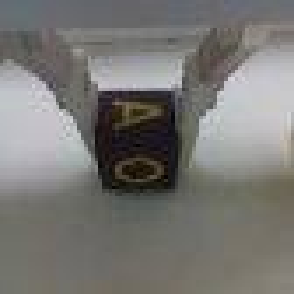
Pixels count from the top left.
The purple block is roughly 34 mm across.
